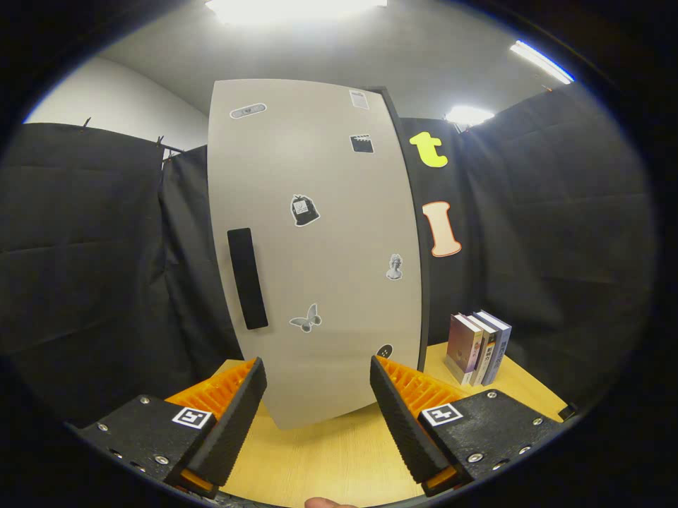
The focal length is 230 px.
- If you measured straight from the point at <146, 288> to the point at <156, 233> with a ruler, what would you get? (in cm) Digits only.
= 32.1
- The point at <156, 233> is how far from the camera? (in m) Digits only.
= 0.882
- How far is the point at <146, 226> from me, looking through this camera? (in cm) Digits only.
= 82.6
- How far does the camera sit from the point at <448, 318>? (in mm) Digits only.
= 1129
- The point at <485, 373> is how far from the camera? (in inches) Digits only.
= 20.3
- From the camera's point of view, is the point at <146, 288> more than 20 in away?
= yes
